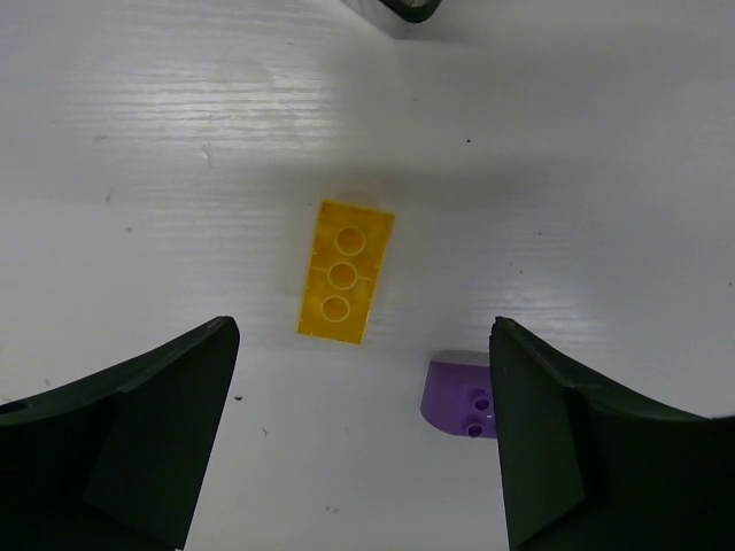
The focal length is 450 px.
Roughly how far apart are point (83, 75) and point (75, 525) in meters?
0.177

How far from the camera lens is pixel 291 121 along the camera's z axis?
191 millimetres

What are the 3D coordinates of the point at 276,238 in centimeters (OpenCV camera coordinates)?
(-4.2, -1.9, 20.9)

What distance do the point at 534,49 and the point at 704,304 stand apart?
0.154m

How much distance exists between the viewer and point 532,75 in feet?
0.612

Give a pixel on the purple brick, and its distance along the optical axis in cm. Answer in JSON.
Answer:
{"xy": [465, 402], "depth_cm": 22.2}

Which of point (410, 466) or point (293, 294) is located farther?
point (410, 466)

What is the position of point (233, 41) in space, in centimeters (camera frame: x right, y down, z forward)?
(-5.4, -9.6, 18.0)

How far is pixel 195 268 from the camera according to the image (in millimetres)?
214

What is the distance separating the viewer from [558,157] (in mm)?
199

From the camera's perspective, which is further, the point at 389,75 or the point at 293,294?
the point at 293,294

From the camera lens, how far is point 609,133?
195 mm

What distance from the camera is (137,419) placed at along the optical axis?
0.096 metres

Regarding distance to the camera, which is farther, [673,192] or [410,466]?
[410,466]

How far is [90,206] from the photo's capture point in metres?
0.202

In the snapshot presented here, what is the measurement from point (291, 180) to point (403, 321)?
0.087m

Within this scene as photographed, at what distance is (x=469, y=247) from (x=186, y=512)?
0.155m

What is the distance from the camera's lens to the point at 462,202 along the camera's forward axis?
0.673ft
